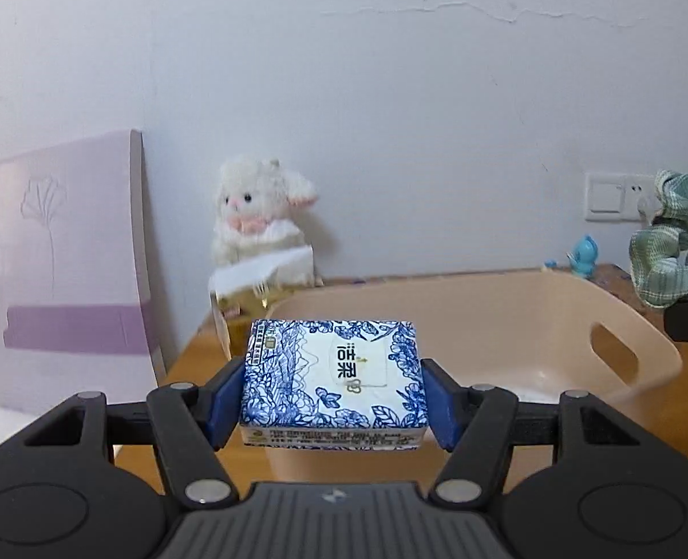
**Could you estimate how far the blue-and-white floral tissue pack at 334,378 is from the camera?**
5.5 in

**What is the distance between the spot at pixel 169,40 and the tissue box at 248,304, measured point to point?**
19.1 in

**How much distance separates the camera from the white plush toy at 257,209?**
23.5 in

**If I drew a straight line from the blue-and-white floral tissue pack at 334,378 to the lilac headboard at 19,258, how long would it be?**
32.3 in

**Give an estimate of the distance between the beige plastic basin at 637,344 and the spot at pixel 27,345.**
38.5 in

**Which of the tissue box at 248,304 and the spot at pixel 265,433 is at the greater distance from the camera?**
the tissue box at 248,304

**I'm trying to tell which is farther from the camera, the spot at pixel 420,224 or the beige plastic basin at 637,344.**
the spot at pixel 420,224

**How far is the lilac headboard at 19,258 from where the picture was taken?**
26.0 in

